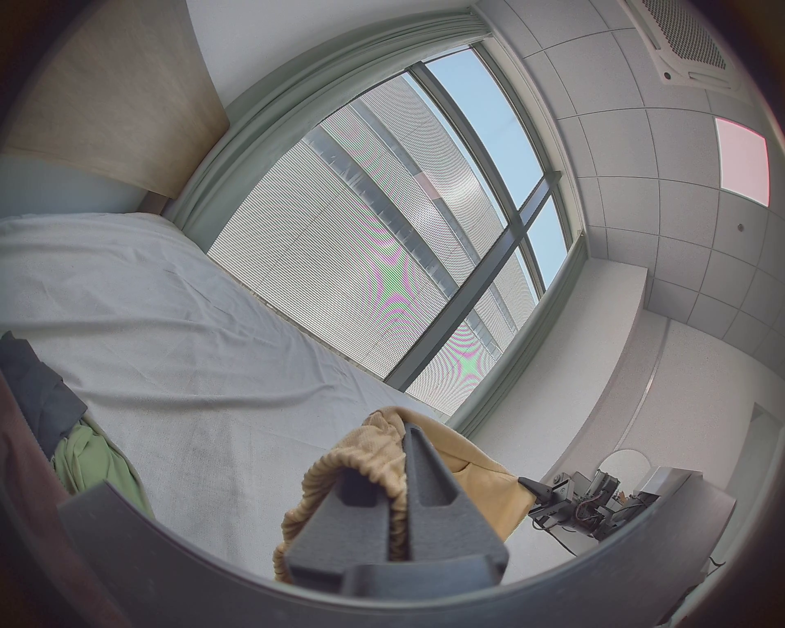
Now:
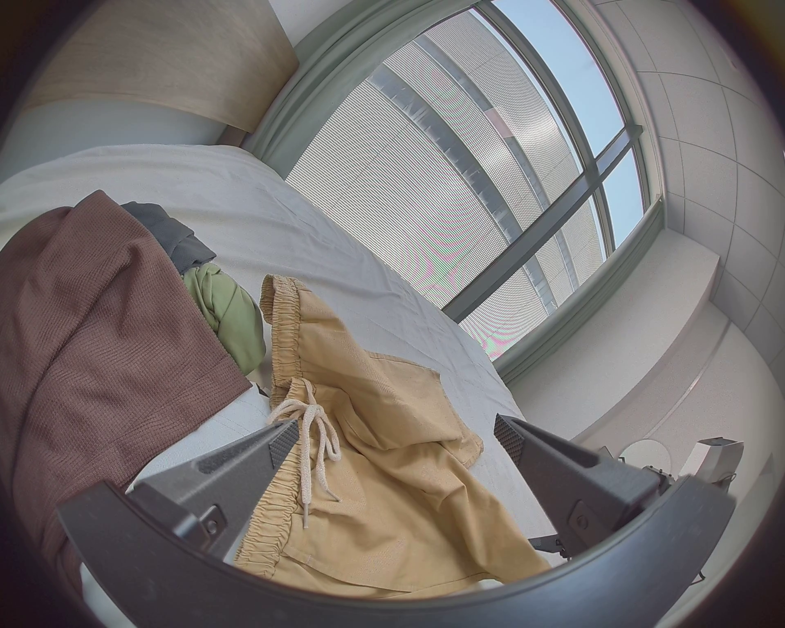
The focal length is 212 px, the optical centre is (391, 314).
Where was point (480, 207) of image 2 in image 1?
[415, 265]
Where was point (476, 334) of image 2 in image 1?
[428, 395]
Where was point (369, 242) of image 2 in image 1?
[302, 316]
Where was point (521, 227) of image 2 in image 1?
[457, 283]
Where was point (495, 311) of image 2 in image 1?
[442, 369]
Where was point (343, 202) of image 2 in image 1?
[271, 275]
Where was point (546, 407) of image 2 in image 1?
[511, 451]
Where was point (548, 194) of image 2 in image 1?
[480, 247]
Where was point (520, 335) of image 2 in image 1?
[471, 386]
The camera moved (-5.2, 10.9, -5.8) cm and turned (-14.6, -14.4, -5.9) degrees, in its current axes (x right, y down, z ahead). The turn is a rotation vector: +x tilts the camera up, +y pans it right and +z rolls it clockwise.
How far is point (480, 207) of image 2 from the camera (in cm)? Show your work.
Same point in image 1: (415, 265)
Lens distortion: too large to triangulate
Estimated depth ≈ 117.8 cm
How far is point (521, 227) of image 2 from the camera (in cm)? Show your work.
Same point in image 1: (457, 283)
Lens distortion: too large to triangulate
Estimated depth ≈ 130.4 cm
